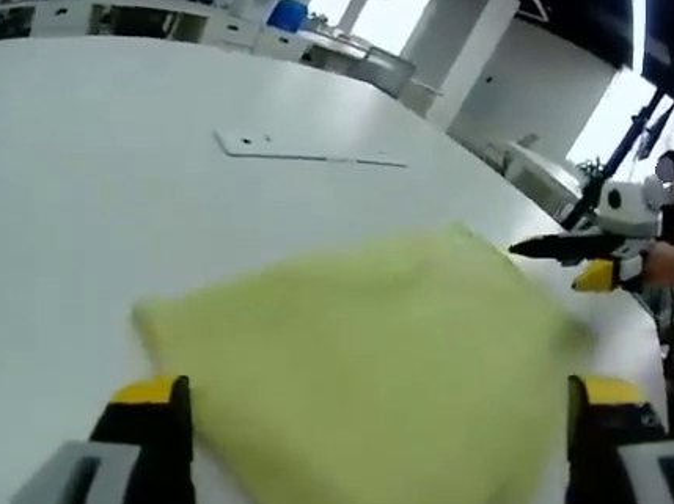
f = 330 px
Q1. How far from the camera would you say the spot at <297, 171> is? In millimetres, please. Number only.
A1. 343

Q2. What's the distance from my viewpoint to the thin flat strip @ <307, 153>? In millimetres, please. Number only.
A2. 383

Q3. Check whether the garment @ <362, 383> lies at a greater depth than the spot at <406, 148>. Yes or no?
A3. no

Q4. Estimate the real-world distance between the thin flat strip @ <307, 153> and the garment @ <362, 383>. In millimetres, please. Number only.
A4. 289

Q5. please estimate depth for the spot at <113, 328>
In millimetres, please. Number only.
A5. 139

Q6. Estimate how far the spot at <406, 148> lies from the spot at <527, 102> in the physical scene. In millimetres, please. Number only.
A6. 4814

